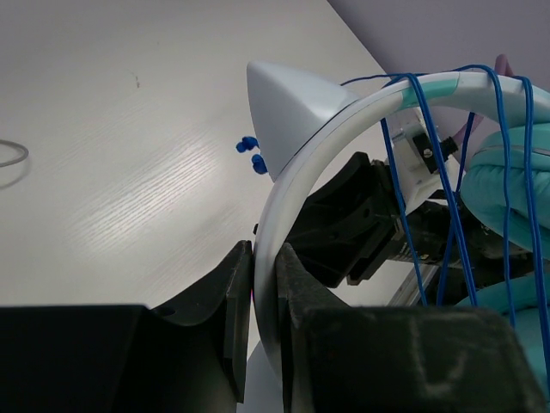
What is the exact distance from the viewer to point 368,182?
0.272 metres

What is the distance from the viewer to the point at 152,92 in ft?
1.596

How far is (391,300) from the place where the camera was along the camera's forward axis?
55.5 cm

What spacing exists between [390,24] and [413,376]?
767 mm

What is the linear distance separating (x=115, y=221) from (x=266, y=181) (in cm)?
22.1

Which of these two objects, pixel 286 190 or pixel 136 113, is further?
pixel 136 113

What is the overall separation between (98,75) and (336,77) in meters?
0.411

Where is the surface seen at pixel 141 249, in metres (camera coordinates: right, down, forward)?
(-0.172, 0.048, 0.424)

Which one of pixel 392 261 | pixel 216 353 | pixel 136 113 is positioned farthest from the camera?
pixel 392 261

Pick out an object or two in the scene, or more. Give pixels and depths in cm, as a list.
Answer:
- white headband (296,176): 12.1 cm

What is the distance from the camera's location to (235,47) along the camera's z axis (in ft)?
1.863

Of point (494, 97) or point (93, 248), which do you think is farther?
point (93, 248)

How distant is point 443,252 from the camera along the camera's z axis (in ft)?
0.937

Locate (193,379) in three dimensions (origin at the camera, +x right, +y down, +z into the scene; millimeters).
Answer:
(-14, 29, 57)

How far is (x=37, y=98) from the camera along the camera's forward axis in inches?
16.60

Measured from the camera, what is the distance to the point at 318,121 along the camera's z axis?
0.407 ft

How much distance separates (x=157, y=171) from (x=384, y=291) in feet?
1.314

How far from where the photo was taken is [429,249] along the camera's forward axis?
0.282 metres
